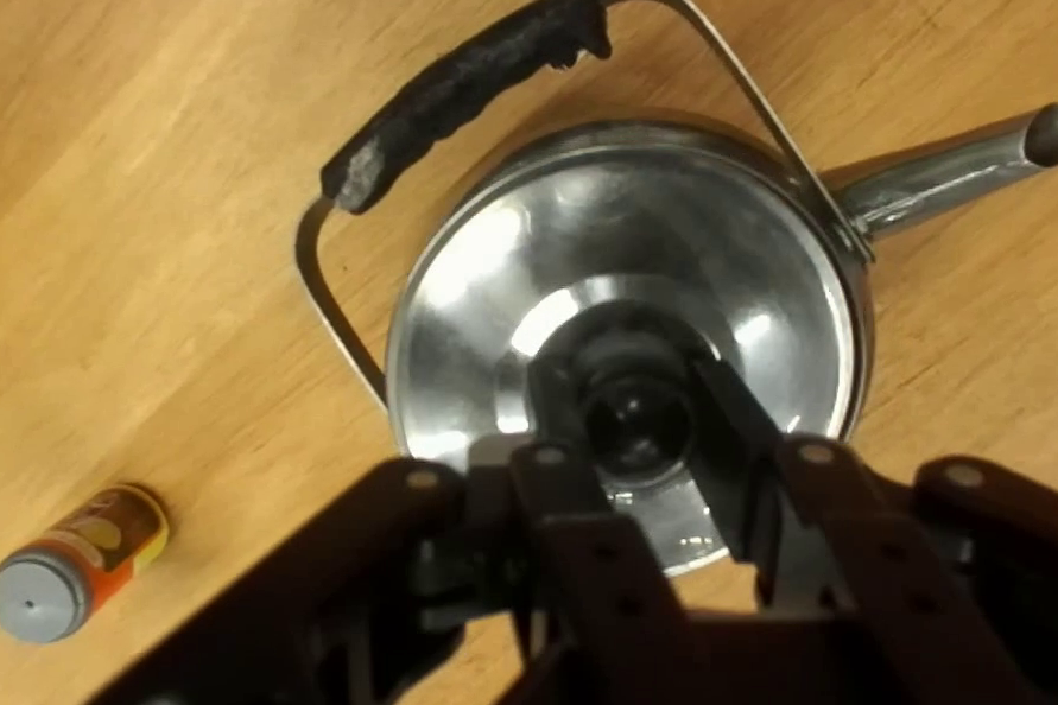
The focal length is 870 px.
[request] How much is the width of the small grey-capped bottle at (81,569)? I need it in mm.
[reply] 27 mm
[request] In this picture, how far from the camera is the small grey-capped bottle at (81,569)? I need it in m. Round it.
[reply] 0.24 m
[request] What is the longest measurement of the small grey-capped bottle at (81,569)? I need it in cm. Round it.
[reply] 6 cm
